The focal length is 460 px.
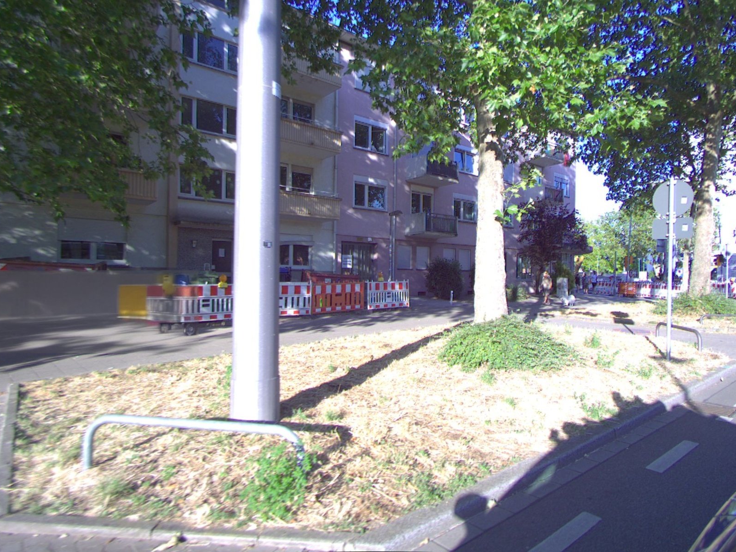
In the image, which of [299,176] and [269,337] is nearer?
[269,337]

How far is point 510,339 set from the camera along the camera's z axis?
20.2 ft

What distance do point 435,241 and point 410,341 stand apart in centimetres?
1712

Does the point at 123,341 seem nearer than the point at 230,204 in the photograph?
Yes

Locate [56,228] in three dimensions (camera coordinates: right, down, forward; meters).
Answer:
(-9.84, -1.44, 14.66)

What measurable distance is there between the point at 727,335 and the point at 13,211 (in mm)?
19834

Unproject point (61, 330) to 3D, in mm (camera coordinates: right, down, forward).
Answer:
(-6261, 1078, 9504)

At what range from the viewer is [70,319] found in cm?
1098

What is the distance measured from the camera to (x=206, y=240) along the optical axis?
56.8ft

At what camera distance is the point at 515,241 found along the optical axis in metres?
29.6

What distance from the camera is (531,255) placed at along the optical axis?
90.2 ft

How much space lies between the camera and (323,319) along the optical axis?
13.4 meters

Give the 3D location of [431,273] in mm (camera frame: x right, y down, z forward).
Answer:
(3170, -157, 22804)

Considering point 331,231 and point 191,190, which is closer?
point 191,190

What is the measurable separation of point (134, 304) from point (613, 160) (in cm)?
2043

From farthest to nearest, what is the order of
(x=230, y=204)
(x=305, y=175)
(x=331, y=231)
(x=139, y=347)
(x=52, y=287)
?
(x=305, y=175)
(x=331, y=231)
(x=230, y=204)
(x=52, y=287)
(x=139, y=347)

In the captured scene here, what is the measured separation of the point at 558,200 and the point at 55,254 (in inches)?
1088

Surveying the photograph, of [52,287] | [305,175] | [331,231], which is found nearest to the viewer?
[52,287]

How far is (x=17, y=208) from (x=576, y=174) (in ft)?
111

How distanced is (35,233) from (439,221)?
16.6 m

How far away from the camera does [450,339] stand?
678cm

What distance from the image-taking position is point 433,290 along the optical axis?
2316 cm

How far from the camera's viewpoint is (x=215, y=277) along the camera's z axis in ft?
58.2
